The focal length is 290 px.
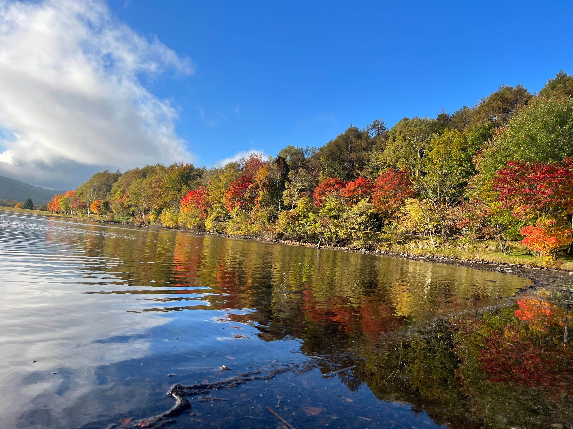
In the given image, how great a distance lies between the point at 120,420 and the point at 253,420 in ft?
4.33

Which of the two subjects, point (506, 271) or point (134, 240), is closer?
point (506, 271)

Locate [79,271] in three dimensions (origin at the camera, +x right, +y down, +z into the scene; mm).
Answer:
(-7972, 2205, 11273)

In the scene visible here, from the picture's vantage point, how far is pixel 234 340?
211 inches

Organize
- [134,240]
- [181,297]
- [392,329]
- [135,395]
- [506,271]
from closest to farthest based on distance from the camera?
[135,395], [392,329], [181,297], [506,271], [134,240]

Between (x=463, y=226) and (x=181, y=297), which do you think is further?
(x=463, y=226)

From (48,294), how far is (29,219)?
6378 centimetres

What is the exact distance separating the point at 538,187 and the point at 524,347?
935 inches

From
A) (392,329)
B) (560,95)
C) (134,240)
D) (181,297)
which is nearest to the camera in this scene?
(392,329)

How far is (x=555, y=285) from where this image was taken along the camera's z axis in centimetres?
1599

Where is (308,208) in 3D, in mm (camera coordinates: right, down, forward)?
(3640, -1072, 48594)

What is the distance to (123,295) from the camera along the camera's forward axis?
327 inches

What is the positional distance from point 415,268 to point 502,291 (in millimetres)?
8800

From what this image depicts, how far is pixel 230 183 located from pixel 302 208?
83.6 feet

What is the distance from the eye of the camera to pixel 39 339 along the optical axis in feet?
16.0

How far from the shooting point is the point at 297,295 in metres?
9.76

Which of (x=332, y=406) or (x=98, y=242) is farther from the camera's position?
(x=98, y=242)

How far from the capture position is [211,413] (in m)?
3.12

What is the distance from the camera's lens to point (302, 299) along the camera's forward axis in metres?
9.27

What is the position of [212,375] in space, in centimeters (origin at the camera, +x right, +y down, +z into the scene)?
(-102, 220, 401)

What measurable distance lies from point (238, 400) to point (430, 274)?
18275 millimetres

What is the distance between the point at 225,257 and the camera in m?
20.0

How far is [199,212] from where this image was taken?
7212cm
